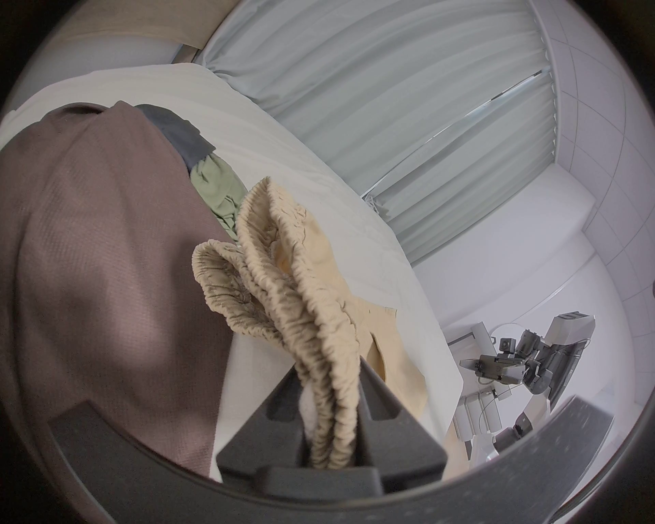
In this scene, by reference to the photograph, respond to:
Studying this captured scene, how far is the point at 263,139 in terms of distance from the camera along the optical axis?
48.0cm

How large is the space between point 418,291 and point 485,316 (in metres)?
1.637

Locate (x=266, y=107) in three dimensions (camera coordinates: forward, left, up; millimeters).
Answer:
(767, 341, 868)

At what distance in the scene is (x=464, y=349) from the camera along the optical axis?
1.870 metres

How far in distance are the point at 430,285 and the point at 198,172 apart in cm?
240.9

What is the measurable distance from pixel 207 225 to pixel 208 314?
91 millimetres

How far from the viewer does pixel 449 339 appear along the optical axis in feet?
6.388

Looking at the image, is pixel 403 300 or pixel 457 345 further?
pixel 457 345

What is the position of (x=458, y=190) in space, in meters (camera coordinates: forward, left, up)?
(1.400, -1.271, 0.693)

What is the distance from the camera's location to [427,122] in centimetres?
91.9

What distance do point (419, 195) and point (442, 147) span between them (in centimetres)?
46.4

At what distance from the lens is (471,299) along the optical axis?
1727 millimetres

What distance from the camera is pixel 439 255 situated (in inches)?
80.46

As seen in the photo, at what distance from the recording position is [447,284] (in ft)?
6.278

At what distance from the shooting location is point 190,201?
145 mm

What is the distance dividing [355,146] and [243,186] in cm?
109.8

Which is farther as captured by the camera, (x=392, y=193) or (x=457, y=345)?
(x=457, y=345)

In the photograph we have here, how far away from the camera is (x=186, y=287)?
0.379 ft

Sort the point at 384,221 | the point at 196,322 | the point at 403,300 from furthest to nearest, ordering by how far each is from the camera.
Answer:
the point at 384,221 > the point at 403,300 > the point at 196,322

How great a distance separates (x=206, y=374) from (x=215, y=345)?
0.025 meters

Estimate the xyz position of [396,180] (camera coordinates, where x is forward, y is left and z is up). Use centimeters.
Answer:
(130.1, -55.6, 65.8)

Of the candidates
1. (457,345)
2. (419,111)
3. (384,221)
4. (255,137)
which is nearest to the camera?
(255,137)
